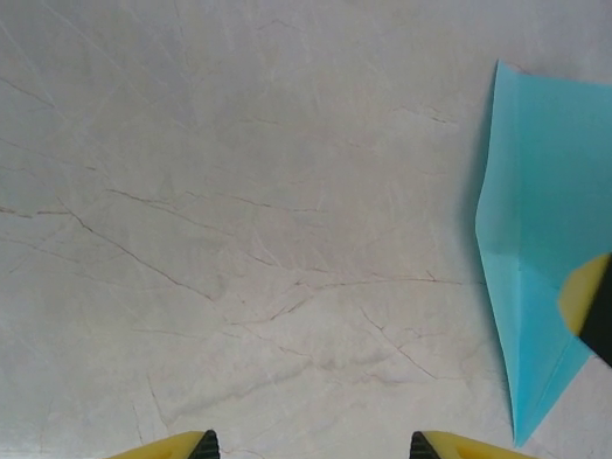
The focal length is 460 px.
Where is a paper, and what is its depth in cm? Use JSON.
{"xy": [577, 148], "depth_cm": 26.0}
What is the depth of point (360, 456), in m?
0.221
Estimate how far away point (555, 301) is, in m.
0.256
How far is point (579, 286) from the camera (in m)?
0.185
